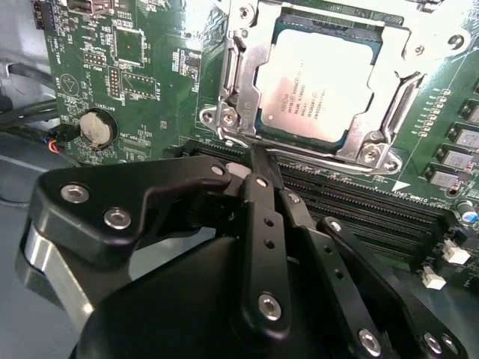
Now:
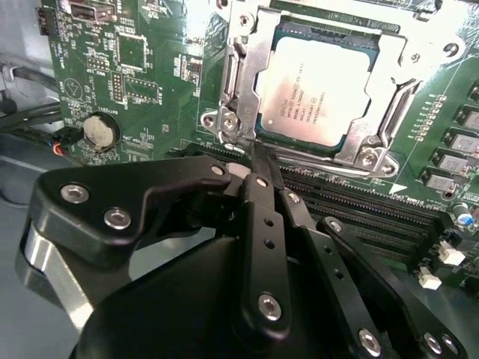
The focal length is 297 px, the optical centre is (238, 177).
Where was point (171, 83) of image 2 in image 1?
[169, 78]
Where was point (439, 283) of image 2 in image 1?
[443, 282]
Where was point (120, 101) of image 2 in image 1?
[118, 97]
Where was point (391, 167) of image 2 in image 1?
[393, 164]
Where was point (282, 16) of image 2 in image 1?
[283, 8]
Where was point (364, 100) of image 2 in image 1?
[367, 94]
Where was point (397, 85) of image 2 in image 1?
[401, 79]
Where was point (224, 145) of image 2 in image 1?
[224, 142]
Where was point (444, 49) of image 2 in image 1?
[449, 41]
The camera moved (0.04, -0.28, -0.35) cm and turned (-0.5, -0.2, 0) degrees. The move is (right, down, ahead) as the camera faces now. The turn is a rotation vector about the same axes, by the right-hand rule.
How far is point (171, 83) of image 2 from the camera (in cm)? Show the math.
Same point in image 1: (169, 78)
Lens distortion: small
Without the rotation = (169, 78) rotated by (0.5, 0.2, 0) degrees = (170, 75)
Parallax in y = 75 - 83 = -8 px, too small to triangulate
Depth ≈ 15.5 cm
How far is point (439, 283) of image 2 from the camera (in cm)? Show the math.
Same point in image 1: (443, 282)
Lens distortion: small
Without the rotation = (443, 282) rotated by (0.5, 0.2, 0) degrees = (444, 279)
Parallax in x = 444 - 439 = 5 px, too small to triangulate
Depth ≈ 15.4 cm
